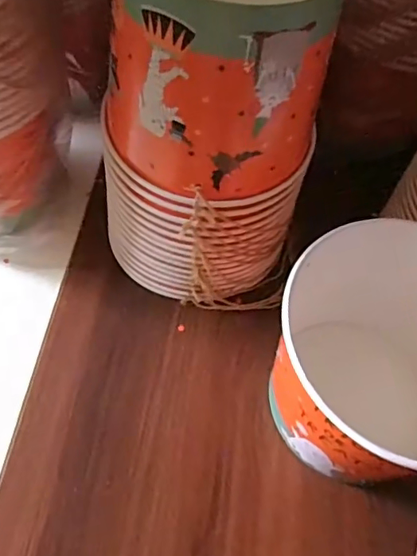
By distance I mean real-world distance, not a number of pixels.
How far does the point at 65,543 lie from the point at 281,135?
0.31 m

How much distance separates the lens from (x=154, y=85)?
29.5cm

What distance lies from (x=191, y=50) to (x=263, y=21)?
40mm

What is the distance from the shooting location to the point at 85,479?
0.39m

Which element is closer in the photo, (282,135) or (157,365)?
(282,135)

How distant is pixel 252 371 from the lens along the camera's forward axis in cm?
43.9

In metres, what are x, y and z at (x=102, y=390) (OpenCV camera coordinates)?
(-0.085, 0.089, 0.421)

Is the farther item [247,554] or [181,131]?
[247,554]

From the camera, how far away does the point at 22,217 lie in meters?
0.45

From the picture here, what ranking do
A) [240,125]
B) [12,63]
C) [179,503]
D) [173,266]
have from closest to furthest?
[240,125]
[12,63]
[179,503]
[173,266]

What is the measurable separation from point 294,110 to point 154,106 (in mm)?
85

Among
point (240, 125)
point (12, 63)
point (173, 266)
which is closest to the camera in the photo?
point (240, 125)

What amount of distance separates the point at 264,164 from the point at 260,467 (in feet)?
0.74

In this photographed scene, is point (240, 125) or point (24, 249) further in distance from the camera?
point (24, 249)

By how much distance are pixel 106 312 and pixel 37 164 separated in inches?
5.57

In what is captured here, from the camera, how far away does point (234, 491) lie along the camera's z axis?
39.5 cm

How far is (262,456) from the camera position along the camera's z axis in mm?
408

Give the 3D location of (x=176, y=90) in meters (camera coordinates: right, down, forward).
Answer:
(-0.018, -0.106, 0.290)

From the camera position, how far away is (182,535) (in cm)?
37.5

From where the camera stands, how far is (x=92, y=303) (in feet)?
1.51

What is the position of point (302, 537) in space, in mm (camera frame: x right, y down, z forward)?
(66, 183, 381)

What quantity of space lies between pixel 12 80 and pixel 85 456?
27.5 centimetres

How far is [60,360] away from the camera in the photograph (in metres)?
0.43
